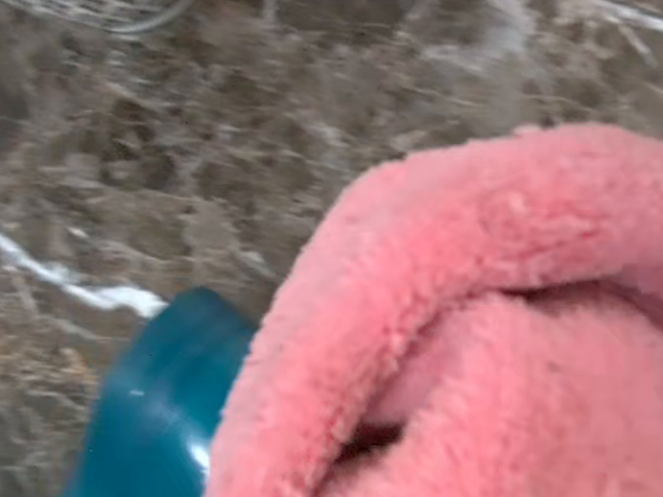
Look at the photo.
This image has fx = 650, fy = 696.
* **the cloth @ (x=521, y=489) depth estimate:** 6 centimeters
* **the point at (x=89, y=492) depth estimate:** 16 centimeters
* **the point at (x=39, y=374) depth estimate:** 21 centimeters
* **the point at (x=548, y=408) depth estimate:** 7 centimeters
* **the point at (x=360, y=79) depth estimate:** 24 centimeters
